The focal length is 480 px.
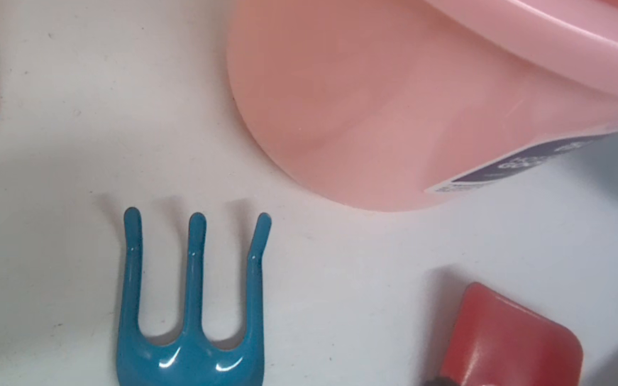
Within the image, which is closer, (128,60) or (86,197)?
(86,197)

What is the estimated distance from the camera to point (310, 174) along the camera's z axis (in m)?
0.26

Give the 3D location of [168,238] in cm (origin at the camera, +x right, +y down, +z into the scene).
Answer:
(-7.6, 2.3, 25.0)

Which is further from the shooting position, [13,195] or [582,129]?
[13,195]

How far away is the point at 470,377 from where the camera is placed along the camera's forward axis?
27.8cm

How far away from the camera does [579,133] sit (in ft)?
0.59

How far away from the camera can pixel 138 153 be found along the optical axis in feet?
0.84

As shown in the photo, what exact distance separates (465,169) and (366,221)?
3.61 inches

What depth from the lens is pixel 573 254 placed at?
337mm

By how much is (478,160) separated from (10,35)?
0.840 ft

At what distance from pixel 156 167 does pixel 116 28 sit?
93mm

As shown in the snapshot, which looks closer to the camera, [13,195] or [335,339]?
[13,195]

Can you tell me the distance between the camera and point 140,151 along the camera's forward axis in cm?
25.8

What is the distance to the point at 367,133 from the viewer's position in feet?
0.68

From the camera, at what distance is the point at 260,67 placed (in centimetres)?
22.3

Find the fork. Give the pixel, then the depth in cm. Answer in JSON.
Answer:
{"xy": [191, 360], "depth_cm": 23.0}

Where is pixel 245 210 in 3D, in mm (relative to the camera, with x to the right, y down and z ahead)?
(-37, 8, 270)

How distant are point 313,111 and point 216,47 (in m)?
0.12
